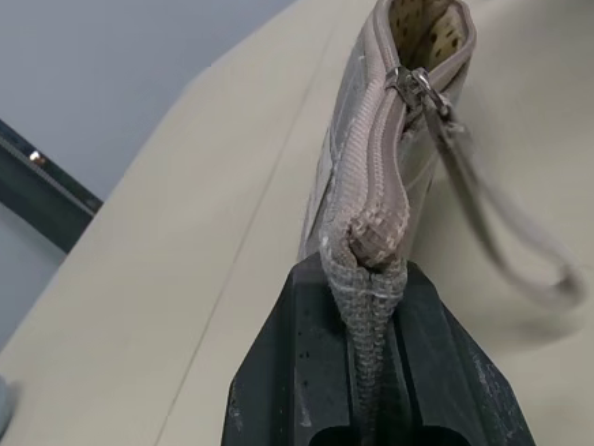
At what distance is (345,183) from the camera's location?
0.081m

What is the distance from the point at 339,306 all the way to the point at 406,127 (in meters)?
0.051

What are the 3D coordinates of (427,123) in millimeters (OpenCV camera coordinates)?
(28, -21, 115)

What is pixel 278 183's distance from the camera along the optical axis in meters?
0.362

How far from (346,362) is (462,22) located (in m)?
0.126

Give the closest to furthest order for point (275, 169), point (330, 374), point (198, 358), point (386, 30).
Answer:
1. point (330, 374)
2. point (386, 30)
3. point (198, 358)
4. point (275, 169)

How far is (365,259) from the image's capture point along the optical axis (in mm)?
73

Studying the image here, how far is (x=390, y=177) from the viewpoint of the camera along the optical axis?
3.22 inches

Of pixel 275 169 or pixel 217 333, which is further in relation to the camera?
pixel 275 169

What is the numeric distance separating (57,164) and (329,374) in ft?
3.024

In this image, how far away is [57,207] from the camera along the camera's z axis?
0.877 m

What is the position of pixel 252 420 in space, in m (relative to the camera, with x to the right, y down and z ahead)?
(-0.005, 0.023, 0.062)

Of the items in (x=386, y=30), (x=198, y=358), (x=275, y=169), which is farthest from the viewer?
(x=275, y=169)

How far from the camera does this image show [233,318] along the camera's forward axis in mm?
286

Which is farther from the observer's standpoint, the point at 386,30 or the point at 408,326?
the point at 386,30

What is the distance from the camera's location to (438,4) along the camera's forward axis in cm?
15.9

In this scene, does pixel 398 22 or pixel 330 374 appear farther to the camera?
pixel 398 22

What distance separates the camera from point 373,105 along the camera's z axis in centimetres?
10.1

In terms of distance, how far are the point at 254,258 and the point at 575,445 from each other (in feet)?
0.699

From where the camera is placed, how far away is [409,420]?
62 mm

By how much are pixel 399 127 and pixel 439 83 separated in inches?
1.84

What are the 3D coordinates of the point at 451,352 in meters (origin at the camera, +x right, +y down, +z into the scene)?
(0.019, 0.016, 0.067)

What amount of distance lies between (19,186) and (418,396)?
90.5 cm
